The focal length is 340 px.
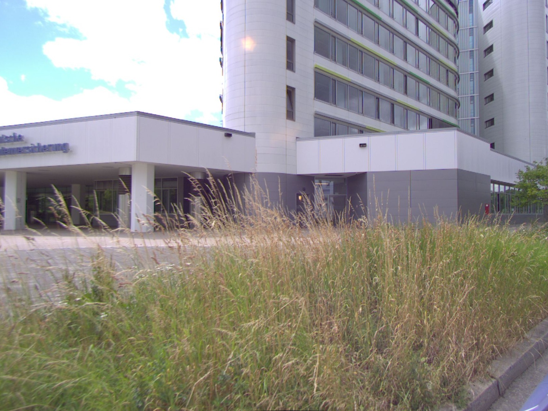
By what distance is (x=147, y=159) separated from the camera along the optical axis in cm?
1761

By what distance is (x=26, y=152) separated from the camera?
64.1ft

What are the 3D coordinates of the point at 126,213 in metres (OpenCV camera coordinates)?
(-8.30, 0.46, 19.68)

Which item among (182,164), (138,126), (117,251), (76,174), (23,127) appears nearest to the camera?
(117,251)

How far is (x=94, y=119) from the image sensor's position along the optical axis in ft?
60.0

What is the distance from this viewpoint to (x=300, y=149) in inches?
906

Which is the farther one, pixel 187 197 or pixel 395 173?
pixel 187 197

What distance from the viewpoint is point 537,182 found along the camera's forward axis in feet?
48.8

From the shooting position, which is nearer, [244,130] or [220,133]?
[220,133]

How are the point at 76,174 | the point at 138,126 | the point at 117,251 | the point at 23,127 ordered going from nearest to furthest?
1. the point at 117,251
2. the point at 138,126
3. the point at 23,127
4. the point at 76,174

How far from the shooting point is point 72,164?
62.5ft

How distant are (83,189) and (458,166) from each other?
102ft

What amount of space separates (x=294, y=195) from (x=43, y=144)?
48.6 feet

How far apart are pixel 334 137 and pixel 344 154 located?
1284mm

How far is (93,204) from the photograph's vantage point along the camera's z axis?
27.7 m

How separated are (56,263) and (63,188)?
33934 mm

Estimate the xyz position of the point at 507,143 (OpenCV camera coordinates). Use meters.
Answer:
(30.22, -7.77, 42.65)

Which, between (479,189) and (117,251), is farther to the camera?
(479,189)

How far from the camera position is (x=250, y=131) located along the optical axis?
22015 millimetres

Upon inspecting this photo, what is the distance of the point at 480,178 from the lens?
21.4 metres

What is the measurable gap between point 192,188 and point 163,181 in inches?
228

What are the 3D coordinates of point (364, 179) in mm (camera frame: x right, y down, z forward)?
(5939, -1593, 21927)

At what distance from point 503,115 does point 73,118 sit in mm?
48172
